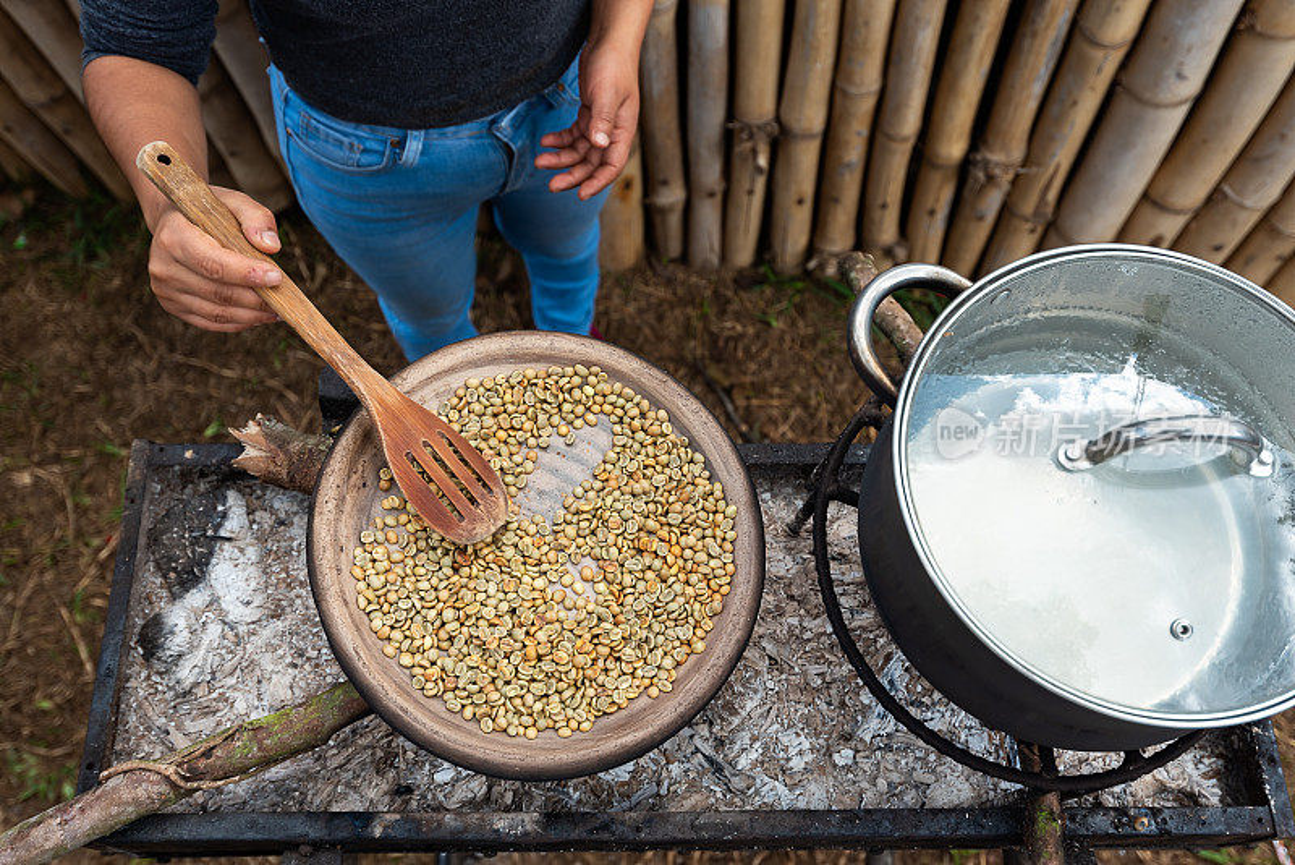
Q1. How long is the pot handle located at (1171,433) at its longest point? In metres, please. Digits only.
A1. 0.113

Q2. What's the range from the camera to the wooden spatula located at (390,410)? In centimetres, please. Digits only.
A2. 72.3

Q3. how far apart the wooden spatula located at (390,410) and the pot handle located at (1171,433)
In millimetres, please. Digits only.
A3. 462

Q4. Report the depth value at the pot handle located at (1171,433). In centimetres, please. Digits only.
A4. 62.3

